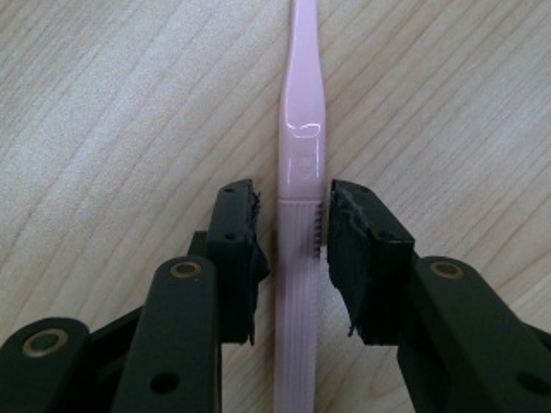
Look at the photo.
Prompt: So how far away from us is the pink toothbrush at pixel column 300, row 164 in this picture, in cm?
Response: ~8.9 cm.

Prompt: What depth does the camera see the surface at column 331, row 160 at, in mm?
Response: ~108 mm.

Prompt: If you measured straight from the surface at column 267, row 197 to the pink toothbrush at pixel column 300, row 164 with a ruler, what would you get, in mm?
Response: ~13 mm.

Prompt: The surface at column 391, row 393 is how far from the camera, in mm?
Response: ~126 mm.

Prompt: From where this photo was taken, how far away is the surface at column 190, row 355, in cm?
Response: ~5.2 cm.

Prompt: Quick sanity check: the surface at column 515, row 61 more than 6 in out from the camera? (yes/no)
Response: No.

